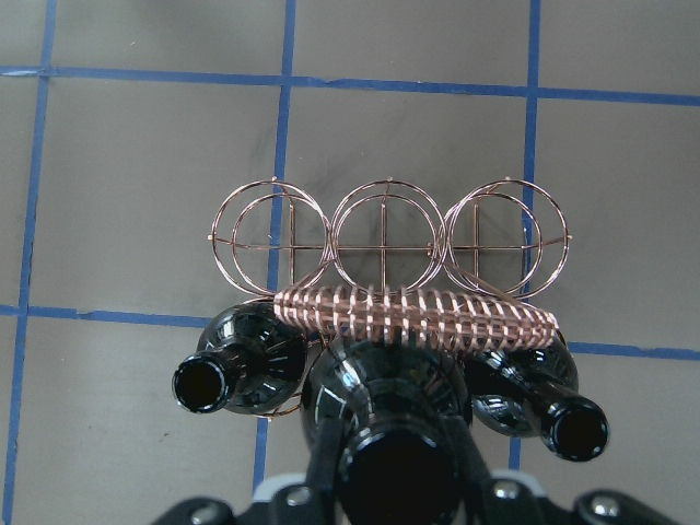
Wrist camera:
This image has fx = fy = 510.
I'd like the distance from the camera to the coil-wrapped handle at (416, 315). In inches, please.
6.1
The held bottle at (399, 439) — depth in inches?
4.7
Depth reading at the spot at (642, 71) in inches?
18.9
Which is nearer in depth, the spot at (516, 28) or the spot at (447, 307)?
spot at (447, 307)
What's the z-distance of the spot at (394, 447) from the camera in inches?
4.7
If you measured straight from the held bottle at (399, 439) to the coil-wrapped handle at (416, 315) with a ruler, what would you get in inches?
1.8
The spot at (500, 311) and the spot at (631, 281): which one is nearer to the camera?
spot at (500, 311)
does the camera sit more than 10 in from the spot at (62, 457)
yes
